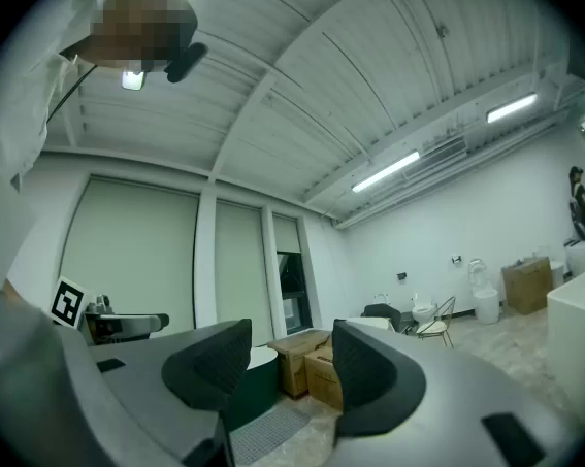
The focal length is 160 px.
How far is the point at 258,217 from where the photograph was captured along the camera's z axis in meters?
2.635

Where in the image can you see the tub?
(248, 389)

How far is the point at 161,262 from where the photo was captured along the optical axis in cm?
144.7

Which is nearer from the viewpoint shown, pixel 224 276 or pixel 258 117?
pixel 258 117

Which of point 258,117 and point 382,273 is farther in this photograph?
point 382,273

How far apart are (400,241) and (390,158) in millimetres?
1762

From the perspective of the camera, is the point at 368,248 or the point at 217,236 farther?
the point at 368,248

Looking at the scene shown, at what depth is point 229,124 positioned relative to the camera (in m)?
1.509

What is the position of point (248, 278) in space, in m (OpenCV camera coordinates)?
(-0.624, 0.634, 2.090)

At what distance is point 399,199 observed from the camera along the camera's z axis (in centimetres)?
281.8

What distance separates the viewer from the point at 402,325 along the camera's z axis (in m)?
1.481

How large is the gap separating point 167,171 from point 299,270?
263.5 centimetres

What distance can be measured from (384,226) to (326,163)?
205.3 cm

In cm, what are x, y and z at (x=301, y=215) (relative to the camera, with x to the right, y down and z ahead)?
(18.7, -35.6, 314.0)

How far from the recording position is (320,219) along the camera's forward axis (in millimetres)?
3538

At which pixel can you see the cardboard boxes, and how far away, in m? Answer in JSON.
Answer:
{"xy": [313, 368], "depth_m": 1.148}

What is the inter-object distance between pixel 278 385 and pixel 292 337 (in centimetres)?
64.8

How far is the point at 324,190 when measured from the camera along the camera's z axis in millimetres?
2650

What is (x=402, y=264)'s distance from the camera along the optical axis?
112.16 inches
